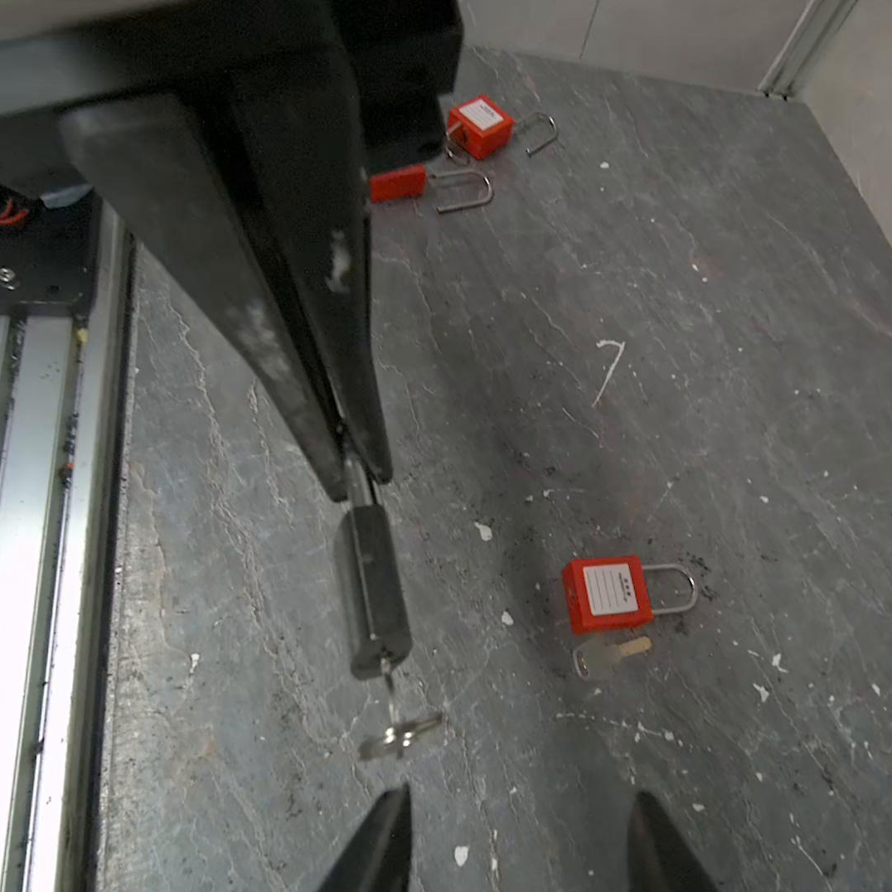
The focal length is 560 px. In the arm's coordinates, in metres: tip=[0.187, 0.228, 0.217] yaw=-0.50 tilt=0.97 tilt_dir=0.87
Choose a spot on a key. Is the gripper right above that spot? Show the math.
Key: pixel (596, 657)
Where the gripper would land: (392, 808)
Gap right in the image ≈ 0.110 m
Gap up in the image ≈ 0.072 m
Image right, in the arm's axes = (cos(yaw), sin(yaw)) = (cos(-0.50), sin(-0.50)) = (0.878, -0.479)
Image up, in the arm's axes = (-sin(yaw), cos(yaw)) = (0.479, 0.878)
Move = gap right · image right + gap up · image up = 0.110 · (0.878, -0.479) + 0.072 · (0.479, 0.878) = (0.131, 0.011) m
Goal = tip + move = (0.187, 0.228) + (0.131, 0.011) = (0.318, 0.239) m
Distance to move = √(0.131² + 0.011²) = 0.131 m
Lined up (within 0.02 m)? 0.131 ≥ 0.02, so no
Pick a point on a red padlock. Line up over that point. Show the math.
Red padlock: pixel (608, 592)
Where the gripper would land: (392, 808)
Gap right in the image ≈ 0.112 m
Gap up in the image ≈ 0.104 m
Image right, in the arm's axes = (cos(yaw), sin(yaw)) = (cos(-0.50), sin(-0.50)) = (0.878, -0.479)
Image up, in the arm's axes = (-sin(yaw), cos(yaw)) = (0.479, 0.878)
Move = gap right · image right + gap up · image up = 0.112 · (0.878, -0.479) + 0.104 · (0.479, 0.878) = (0.148, 0.038) m
Goal = tip + move = (0.187, 0.228) + (0.148, 0.038) = (0.335, 0.266) m
Distance to move = √(0.148² + 0.038²) = 0.153 m
Already lined up (within 0.02 m)? 0.153 ≥ 0.02, so no
